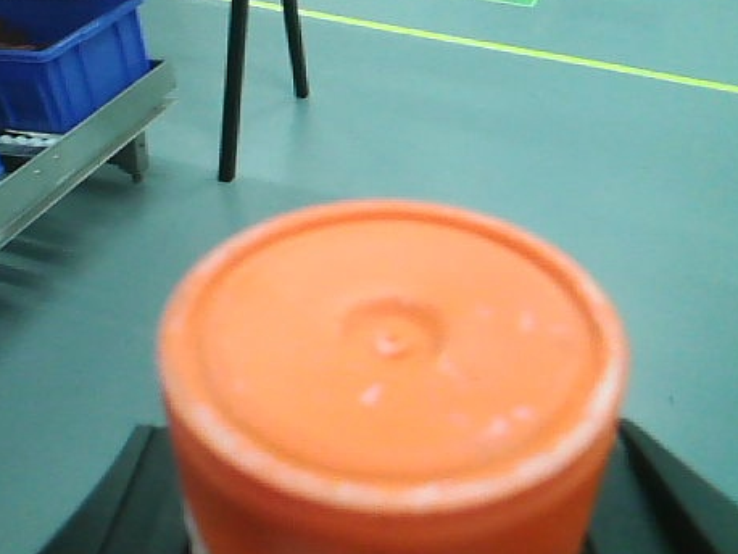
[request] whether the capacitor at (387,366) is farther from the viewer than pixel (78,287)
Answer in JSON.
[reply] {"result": false}
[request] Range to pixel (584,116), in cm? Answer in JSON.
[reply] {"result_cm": 238.5}
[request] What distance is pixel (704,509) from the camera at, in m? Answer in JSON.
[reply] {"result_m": 0.093}
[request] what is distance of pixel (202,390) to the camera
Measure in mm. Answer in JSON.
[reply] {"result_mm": 82}
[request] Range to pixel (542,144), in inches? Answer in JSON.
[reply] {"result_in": 88.7}
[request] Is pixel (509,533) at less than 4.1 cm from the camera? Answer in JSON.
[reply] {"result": false}
